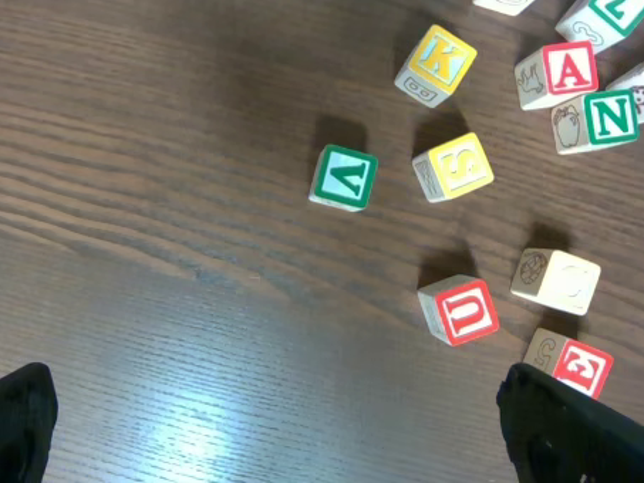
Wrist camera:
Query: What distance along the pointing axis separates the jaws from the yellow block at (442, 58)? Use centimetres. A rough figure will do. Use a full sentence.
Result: In the pointing direction, the distance still to close between the jaws and the yellow block at (442, 58) is 21 centimetres.
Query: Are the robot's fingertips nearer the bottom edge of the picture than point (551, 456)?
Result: No.
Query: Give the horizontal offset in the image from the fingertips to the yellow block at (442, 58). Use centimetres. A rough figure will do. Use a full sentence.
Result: To be in line with the yellow block at (442, 58), the fingertips should slide 10 centimetres right.
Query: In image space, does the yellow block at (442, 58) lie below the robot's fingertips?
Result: No.
